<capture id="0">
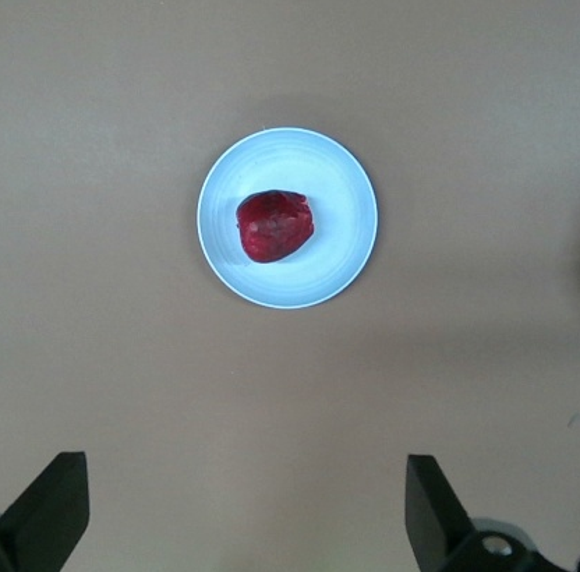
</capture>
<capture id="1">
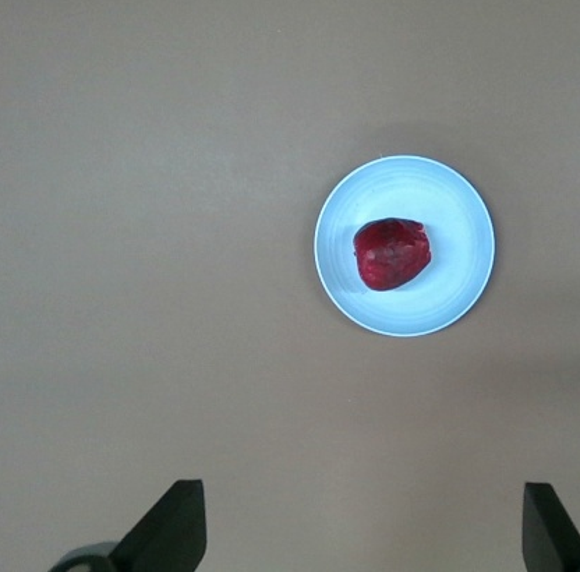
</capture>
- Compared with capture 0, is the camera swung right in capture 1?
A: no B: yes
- A
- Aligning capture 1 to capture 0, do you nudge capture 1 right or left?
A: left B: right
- A
